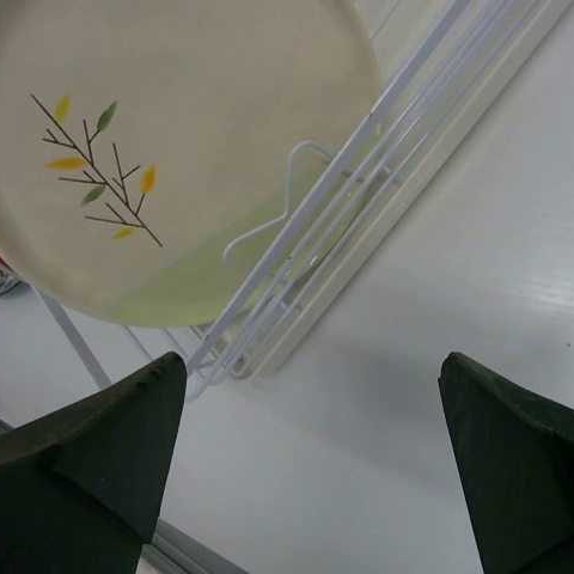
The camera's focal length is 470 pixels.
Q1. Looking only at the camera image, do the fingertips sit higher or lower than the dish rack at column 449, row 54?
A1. lower

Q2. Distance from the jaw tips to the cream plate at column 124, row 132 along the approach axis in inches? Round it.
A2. 5 in

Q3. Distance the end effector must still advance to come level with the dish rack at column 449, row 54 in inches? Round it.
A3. 9 in

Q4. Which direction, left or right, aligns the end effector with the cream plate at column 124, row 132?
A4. left

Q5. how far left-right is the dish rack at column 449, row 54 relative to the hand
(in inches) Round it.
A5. 3 in right

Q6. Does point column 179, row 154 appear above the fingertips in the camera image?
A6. yes

